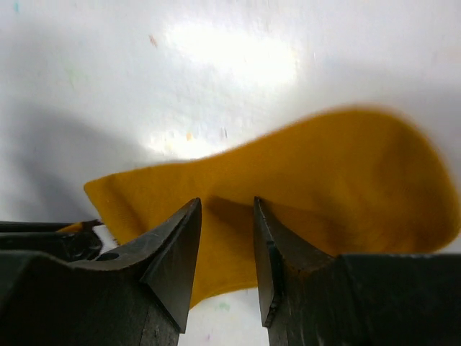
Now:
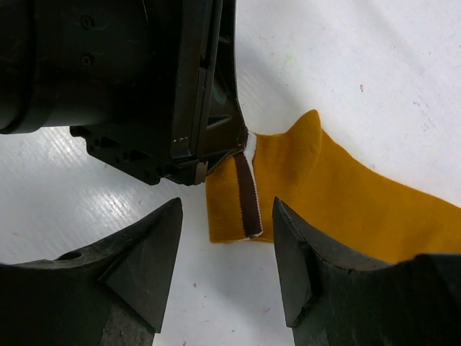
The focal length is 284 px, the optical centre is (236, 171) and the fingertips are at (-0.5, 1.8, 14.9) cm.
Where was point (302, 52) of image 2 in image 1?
[76, 55]
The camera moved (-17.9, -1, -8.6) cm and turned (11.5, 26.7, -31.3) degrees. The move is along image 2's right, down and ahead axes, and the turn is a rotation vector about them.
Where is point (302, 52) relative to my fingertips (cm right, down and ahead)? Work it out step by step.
Match in image 1: (76, 55)
Lens distortion: small
Corrected for the turn = (76, 55) rotated by (-11.5, -26.7, 31.3) degrees = (-21, -39)
Shift in x = -21 − 302 = -323 px
Pixels from centre = -21 − 236 = -257 px
Depth = (focal length × move right − pixels from centre × move ahead) ÷ shift = (284 × (-17.9) − (-257) × (-8.6)) ÷ (-323) = (-5083.6 − 2210.2) ÷ (-323) = -7293.8 ÷ (-323) = 22.6 cm
Right of the camera = (x − centre x) × depth ÷ focal length = (302 − 236) × 22.6 ÷ 284 = 5.3 cm
Down from the camera = (y − centre y) × depth ÷ focal length = (52 − 171) × 22.6 ÷ 284 = -9.5 cm
From the fingertips = (right, down, depth) − fingertips = (5.3, -9.5, 22.6) − (-0.5, 1.8, 14.9) = (5.8, -11.3, 7.7) cm
If I closed now, would that point be between the fingertips? no
